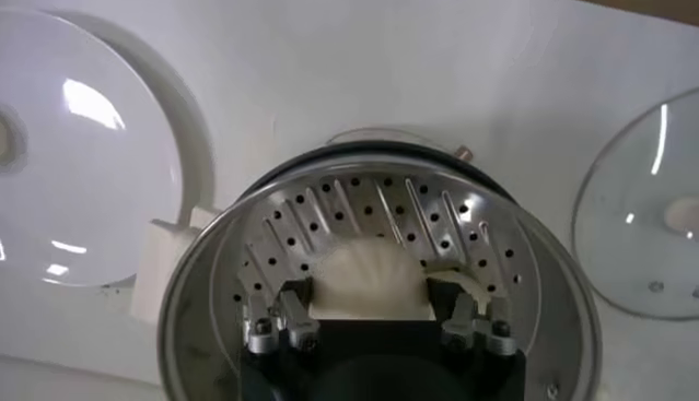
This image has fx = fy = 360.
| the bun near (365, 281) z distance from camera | 0.228 meters |
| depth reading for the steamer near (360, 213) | 0.285 meters |
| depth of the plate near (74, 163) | 0.432 meters |
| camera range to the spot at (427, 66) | 0.384 meters |
